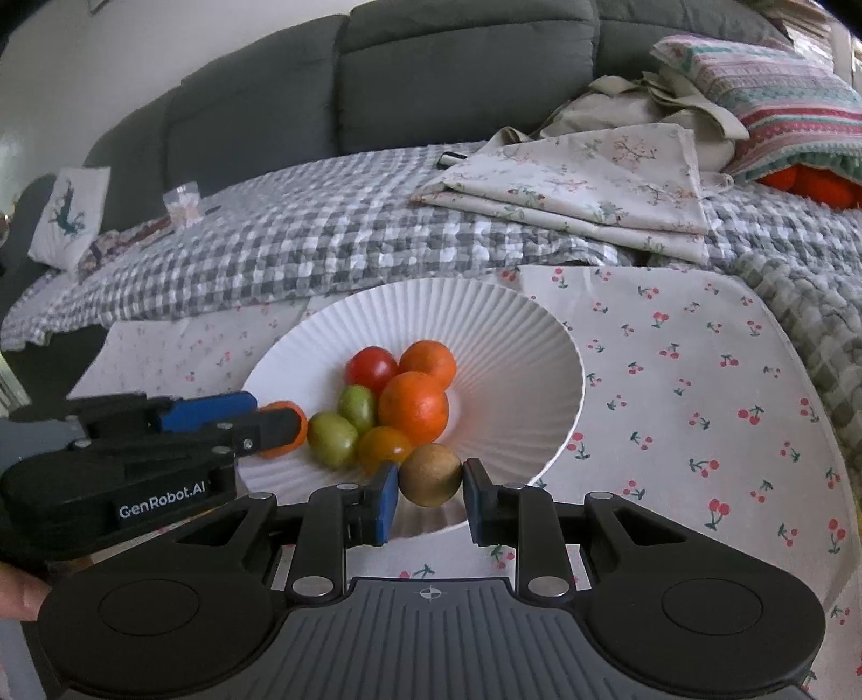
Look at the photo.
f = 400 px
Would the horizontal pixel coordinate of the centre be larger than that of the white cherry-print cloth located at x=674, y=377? no
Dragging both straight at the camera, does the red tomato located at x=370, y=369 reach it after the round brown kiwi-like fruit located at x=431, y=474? yes
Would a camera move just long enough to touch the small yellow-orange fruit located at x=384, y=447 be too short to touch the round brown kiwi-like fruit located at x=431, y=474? no
